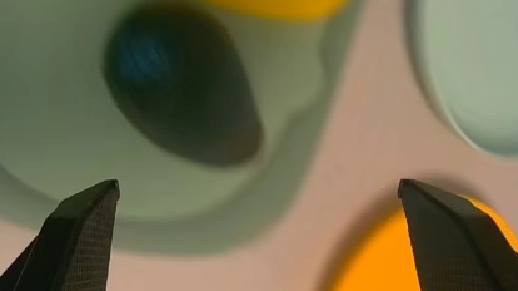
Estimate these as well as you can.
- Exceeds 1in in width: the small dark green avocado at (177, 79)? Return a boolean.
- true
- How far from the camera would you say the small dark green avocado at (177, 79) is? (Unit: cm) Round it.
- approximately 25cm
